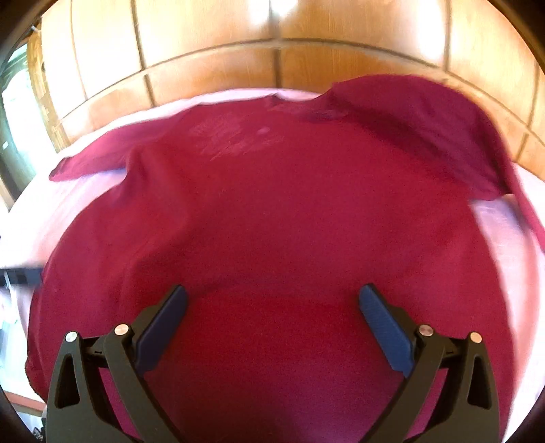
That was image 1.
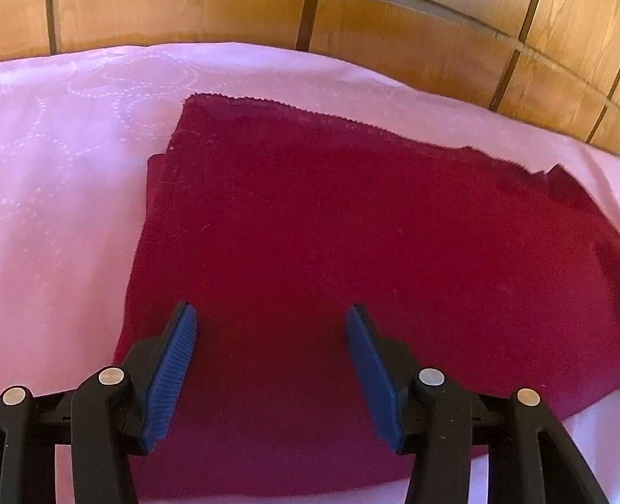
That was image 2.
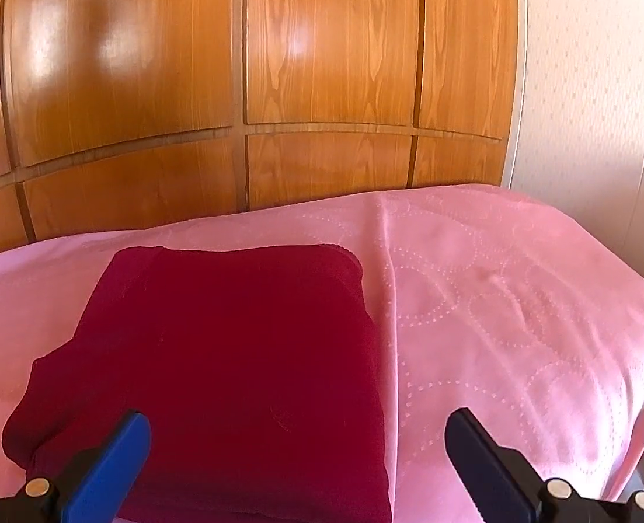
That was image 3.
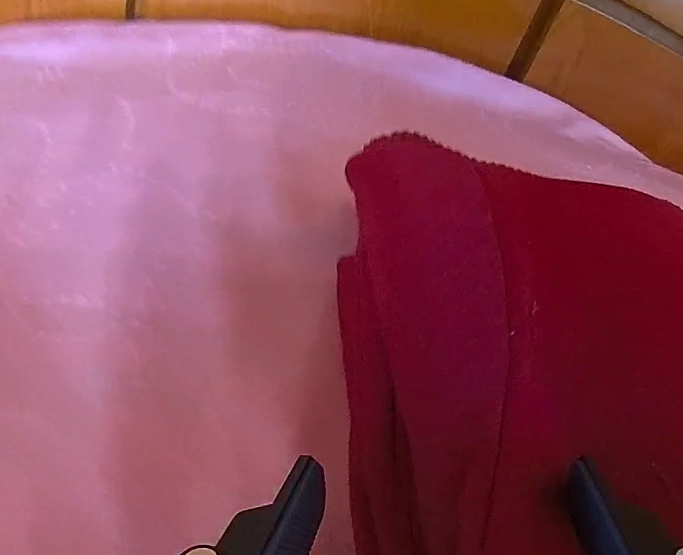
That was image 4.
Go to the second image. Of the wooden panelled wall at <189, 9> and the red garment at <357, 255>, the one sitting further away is the wooden panelled wall.
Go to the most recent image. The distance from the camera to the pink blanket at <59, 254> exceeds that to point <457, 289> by 33 millimeters.
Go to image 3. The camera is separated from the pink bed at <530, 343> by 257 millimeters.
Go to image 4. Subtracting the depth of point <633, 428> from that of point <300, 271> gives 79 millimeters.
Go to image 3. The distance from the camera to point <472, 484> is 77 millimeters.
